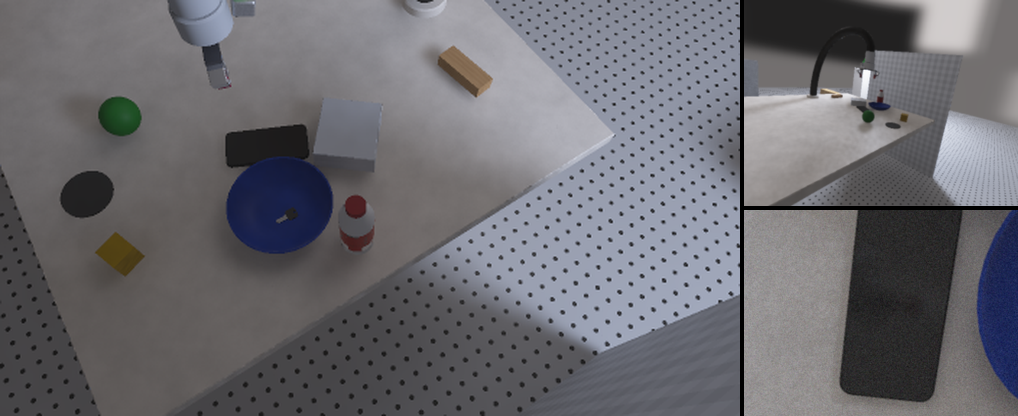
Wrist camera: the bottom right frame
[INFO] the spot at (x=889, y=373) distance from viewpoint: 11.2 inches
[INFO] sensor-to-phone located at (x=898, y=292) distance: 11.0 inches
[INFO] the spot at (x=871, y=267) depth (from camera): 10.9 inches
